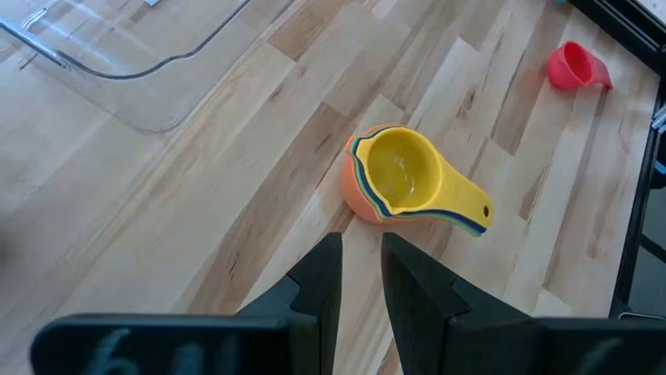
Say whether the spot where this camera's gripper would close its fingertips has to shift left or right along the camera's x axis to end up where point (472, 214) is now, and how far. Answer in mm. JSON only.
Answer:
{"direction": "right", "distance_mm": 111}

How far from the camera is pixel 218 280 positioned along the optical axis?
0.276 metres

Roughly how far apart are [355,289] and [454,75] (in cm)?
27.9

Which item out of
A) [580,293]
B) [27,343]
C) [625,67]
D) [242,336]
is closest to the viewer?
[242,336]

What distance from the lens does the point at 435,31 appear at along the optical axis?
415 mm

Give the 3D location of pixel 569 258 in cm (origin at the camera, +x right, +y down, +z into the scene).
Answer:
(27.2, 8.0, 38.8)

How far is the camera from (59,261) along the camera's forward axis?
0.813 feet

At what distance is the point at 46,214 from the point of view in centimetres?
25.3

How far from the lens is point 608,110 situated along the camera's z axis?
18.71 inches

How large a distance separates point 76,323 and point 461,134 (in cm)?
39.9

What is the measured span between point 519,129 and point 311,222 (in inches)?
11.46

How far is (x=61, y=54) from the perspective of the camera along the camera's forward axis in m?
0.283

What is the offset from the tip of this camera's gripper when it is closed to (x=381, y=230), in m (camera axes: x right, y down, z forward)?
(0.035, 0.020, 0.219)

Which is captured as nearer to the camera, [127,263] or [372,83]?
[127,263]

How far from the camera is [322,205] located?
1.042 ft

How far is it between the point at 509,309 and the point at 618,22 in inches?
25.90

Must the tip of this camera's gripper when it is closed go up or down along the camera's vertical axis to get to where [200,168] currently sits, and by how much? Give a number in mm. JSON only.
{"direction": "up", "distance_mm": 38}

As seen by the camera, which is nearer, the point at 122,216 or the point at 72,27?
the point at 122,216

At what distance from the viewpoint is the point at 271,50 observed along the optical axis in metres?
0.342

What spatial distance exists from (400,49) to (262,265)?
0.935ft

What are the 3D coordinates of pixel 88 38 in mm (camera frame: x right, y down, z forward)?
(-216, -134, 293)

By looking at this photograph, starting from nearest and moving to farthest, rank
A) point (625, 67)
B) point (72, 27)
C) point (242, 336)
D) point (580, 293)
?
point (242, 336) < point (72, 27) < point (580, 293) < point (625, 67)

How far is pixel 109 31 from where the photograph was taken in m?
0.299

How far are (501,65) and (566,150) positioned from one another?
139mm

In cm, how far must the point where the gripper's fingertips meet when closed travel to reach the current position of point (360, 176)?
16.6

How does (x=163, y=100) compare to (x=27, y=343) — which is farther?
(x=163, y=100)

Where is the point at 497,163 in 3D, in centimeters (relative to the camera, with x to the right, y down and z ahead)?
(19.0, -3.2, 39.2)
